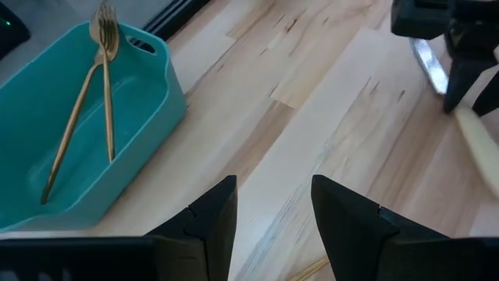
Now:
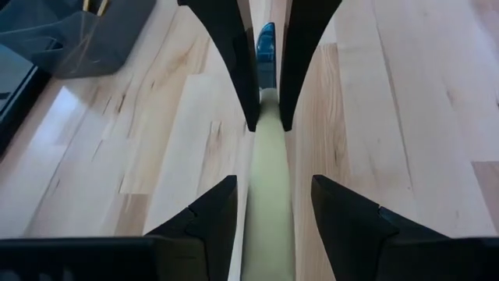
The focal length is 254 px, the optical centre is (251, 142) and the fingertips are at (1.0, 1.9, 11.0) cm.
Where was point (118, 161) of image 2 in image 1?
[276, 71]
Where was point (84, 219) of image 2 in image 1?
[233, 108]
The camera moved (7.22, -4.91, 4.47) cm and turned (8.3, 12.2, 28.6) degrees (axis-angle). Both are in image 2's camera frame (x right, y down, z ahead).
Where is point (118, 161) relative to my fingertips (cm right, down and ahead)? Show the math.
Match in image 1: (276, 71)
Lens distortion: small
With the camera's turn undone = (276, 71) rotated by (-8.3, -12.2, -28.6) degrees = (196, 117)
Parallax in x = 196 − 118 = 78 px
Pixels from centre = 196 − 251 = -55 px
Depth = (focal length × move right − pixels from centre × move ahead) / parallax = (254 × 7.22 − (-55) × 4.47) / 78 = (1833.88 − (-245.85)) / 78 = 2079.73 / 78 = 26.7 cm
Right of the camera ≈ -14.1 cm
Down from the camera ≈ 1.9 cm
From the fingertips = (right, down, depth) − fingertips = (-14.1, 1.9, 26.7) − (1.0, 1.9, 11.0) = (-15.1, 0.0, 15.7) cm
Would closing now pinch that exact spot? no
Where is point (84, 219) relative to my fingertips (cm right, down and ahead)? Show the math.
Match in image 1: (233, 108)
Lens distortion: small
With the camera's turn undone = (233, 108) rotated by (-8.3, -12.2, -28.6) degrees = (174, 170)
Parallax in x = 174 − 84 = 90 px
Pixels from centre = 174 − 251 = -77 px
Depth = (focal length × move right − pixels from centre × move ahead) / parallax = (254 × 7.22 − (-77) × 4.47) / 90 = (1833.88 − (-344.19)) / 90 = 2178.07 / 90 = 24.2 cm
Right of the camera ≈ -16.2 cm
Down from the camera ≈ 7.4 cm
From the fingertips = (right, down, depth) − fingertips = (-16.2, 7.4, 24.2) − (1.0, 1.9, 11.0) = (-17.2, 5.5, 13.2) cm
Would closing now pinch that exact spot? no
